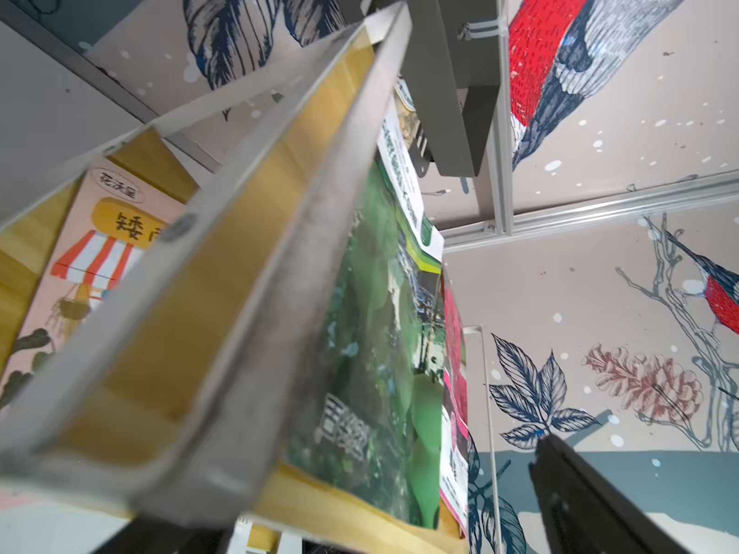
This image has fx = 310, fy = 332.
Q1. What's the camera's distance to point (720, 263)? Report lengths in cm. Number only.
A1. 50.9

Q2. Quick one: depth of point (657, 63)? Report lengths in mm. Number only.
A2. 365

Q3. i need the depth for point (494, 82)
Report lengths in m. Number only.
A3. 0.330

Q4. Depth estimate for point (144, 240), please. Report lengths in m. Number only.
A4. 0.220

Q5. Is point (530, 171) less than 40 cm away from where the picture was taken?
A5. no

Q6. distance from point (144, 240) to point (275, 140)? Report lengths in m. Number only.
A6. 0.184

